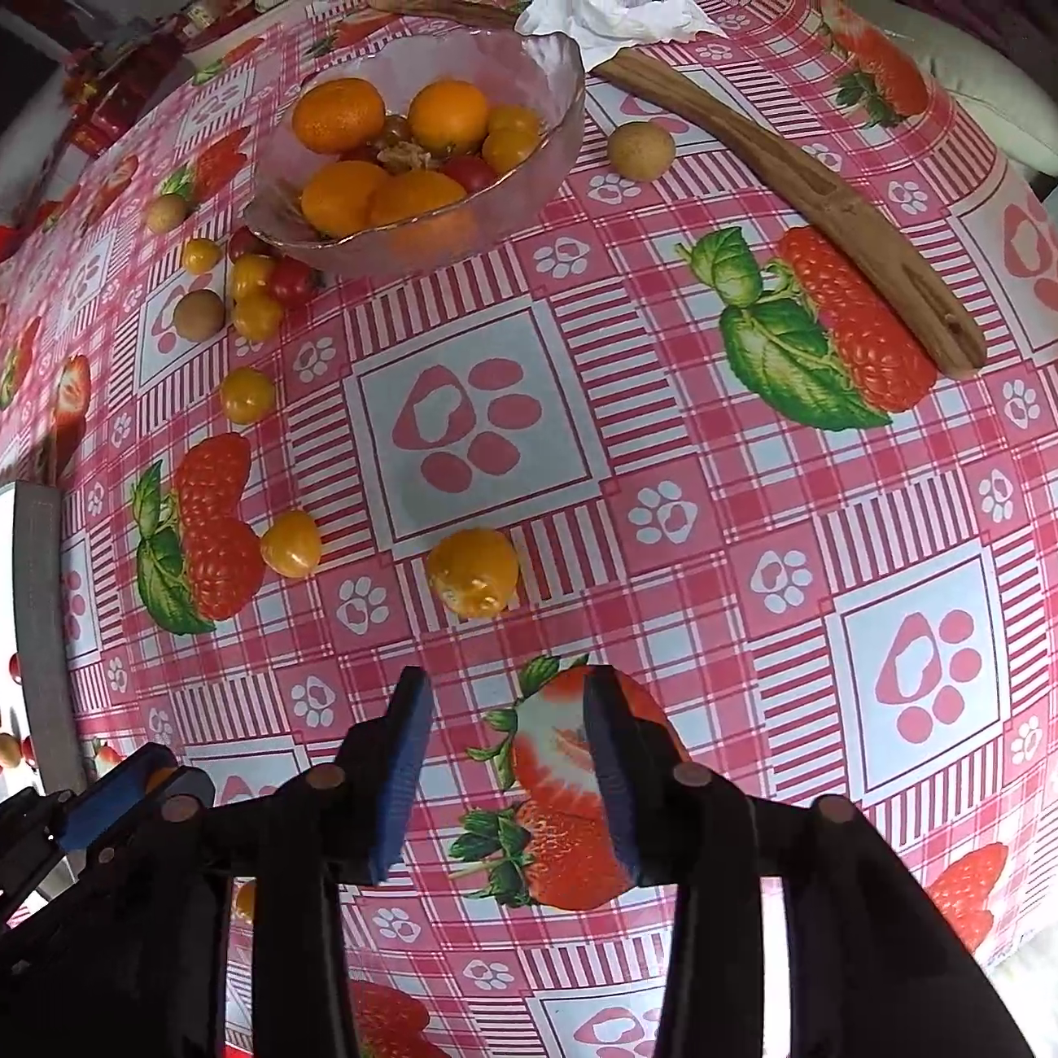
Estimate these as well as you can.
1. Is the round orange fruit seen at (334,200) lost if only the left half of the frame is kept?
no
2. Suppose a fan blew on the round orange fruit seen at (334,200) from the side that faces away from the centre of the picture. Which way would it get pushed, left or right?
right
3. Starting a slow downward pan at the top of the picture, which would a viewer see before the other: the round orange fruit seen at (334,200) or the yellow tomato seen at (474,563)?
the round orange fruit
